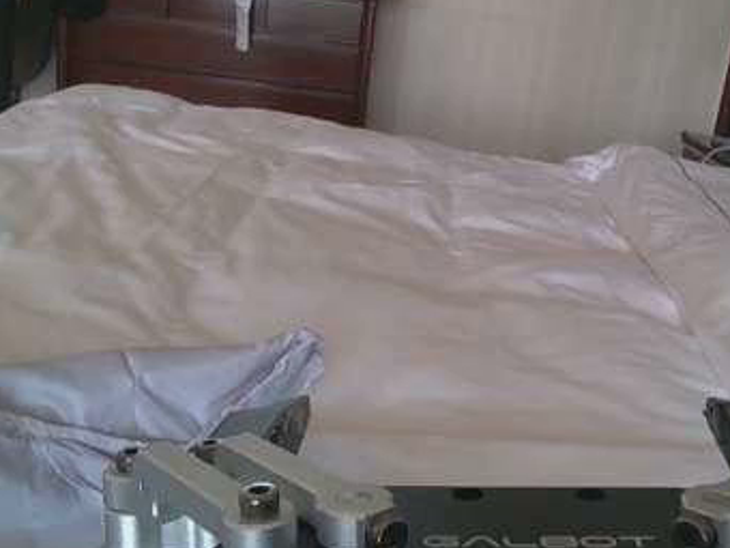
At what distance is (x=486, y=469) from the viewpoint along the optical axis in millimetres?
618

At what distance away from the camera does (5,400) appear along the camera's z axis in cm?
55.4

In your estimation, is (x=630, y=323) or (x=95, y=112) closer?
(x=630, y=323)

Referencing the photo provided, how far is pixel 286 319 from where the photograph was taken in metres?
0.835

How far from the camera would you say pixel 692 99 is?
3.654 m

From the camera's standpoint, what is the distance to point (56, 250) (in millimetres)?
910

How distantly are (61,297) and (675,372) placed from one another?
0.583m

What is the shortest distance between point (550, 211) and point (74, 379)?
935 mm

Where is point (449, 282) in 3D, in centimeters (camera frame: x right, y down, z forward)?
(9.9, 0.9, 97.3)

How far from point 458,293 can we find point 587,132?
3.008m

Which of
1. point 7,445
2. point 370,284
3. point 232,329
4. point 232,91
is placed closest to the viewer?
point 7,445

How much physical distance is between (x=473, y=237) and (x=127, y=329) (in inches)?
21.53

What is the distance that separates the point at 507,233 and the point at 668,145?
282.1 centimetres

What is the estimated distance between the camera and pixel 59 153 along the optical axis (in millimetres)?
1313

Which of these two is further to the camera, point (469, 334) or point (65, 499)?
point (469, 334)

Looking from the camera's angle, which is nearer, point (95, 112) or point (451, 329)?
point (451, 329)

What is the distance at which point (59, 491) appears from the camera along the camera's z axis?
53.0cm

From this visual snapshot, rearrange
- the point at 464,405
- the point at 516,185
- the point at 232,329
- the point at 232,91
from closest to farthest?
1. the point at 464,405
2. the point at 232,329
3. the point at 516,185
4. the point at 232,91

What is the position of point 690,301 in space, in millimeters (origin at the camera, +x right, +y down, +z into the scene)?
(378, 33, 946)

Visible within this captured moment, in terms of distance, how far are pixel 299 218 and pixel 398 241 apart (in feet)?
0.472

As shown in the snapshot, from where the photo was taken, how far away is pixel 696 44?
3568mm

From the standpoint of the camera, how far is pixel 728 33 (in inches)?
139.48

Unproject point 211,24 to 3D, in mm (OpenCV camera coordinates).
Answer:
(-568, -935, 3180)
